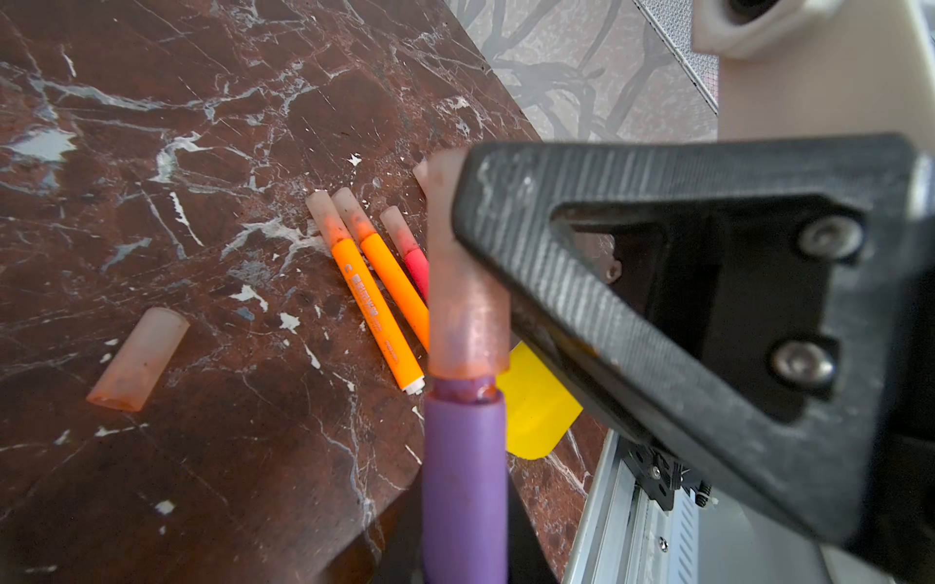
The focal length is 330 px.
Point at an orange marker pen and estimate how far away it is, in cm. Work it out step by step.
Pixel: (394, 347)
Opposite edges: (314, 193), (418, 393)
Size in pixels = √((418 - 314)² + (393 - 193)²) = 225 px
Actual size ≈ 13.5 cm
Depth = focal length × actual size / size in pixels = 330 × 13.5 / 225 = 19.8 cm
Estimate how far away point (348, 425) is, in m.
0.17
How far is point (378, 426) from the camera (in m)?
0.18
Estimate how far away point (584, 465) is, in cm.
26.9
